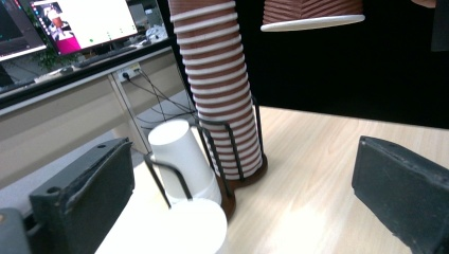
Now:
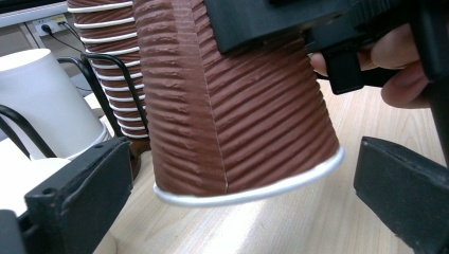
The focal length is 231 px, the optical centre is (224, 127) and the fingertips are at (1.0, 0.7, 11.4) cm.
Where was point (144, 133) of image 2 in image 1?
[237, 174]
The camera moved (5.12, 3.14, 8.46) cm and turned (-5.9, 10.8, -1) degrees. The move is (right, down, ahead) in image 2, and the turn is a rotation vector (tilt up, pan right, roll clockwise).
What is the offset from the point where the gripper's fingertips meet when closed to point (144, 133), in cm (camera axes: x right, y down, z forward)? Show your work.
In image 1: (237, 174)
Lens distortion: small
Without the rotation = (237, 174) rotated by (5.9, -10.8, 1) degrees = (193, 150)
Parallax in x = 193 - 144 = 49 px
Pixels from centre = 193 - 224 = -31 px
Depth = (focal length * move right - pixels from centre * move ahead) / parallax = (231 * 5.12 - (-31) * 8.46) / 49 = (1182.72 - (-262.26)) / 49 = 1444.98 / 49 = 29.5 cm
Right of the camera = (x - centre x) * depth / focal length = (144 - 224) * 29.5 / 231 = -10.2 cm
Down from the camera = (y - centre y) * depth / focal length = (133 - 127) * 29.5 / 231 = 0.8 cm
From the fingertips = (right, down, depth) - fingertips = (-10.2, 0.8, 29.5) - (1.0, 0.7, 11.4) = (-11.2, 0.1, 18.1) cm
Between the fingers? no
